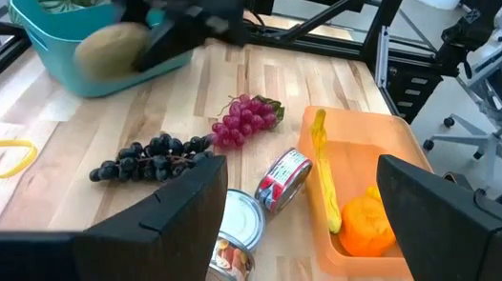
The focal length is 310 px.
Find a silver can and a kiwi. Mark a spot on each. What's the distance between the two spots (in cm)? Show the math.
Silver can: at (283, 180), depth ≈ 37.7 cm
Kiwi: at (109, 49), depth ≈ 28.0 cm
Offset in the image plane ≈ 21.5 cm
Depth offset = 37.7 - 28.0 = 9.7 cm
Distance = sqrt(offset in the image plane^2 + depth offset^2) = sqrt(21.5^2 + 9.7^2) = 23.6 cm
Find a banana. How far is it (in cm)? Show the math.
Location: (319, 134)
Edge pixels: (316, 113), (335, 233)
Apparent span = sqrt((335 - 316)^2 + (233 - 113)^2) = 121 px
Actual span ≈ 17.2 cm
Depth = focal length * actual span / apparent span = 310 * 17.2 / 121 = 44.1 cm
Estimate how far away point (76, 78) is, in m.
0.469
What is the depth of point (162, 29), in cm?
30.3
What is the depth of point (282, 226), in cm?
41.2
